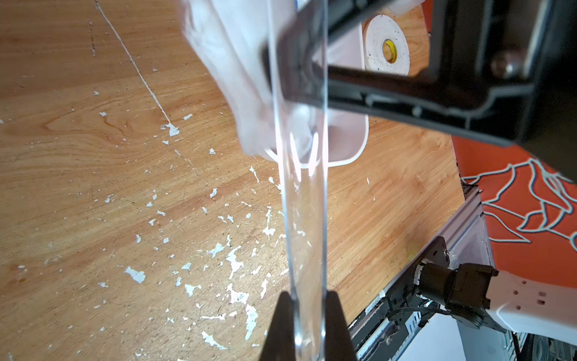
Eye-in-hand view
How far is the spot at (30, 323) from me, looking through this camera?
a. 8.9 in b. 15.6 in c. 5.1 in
a. 8.9 in
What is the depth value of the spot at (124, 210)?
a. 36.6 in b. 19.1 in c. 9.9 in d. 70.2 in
c. 9.9 in
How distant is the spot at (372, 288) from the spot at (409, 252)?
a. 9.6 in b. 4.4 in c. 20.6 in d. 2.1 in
b. 4.4 in
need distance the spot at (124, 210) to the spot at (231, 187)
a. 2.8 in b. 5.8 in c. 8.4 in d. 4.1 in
d. 4.1 in
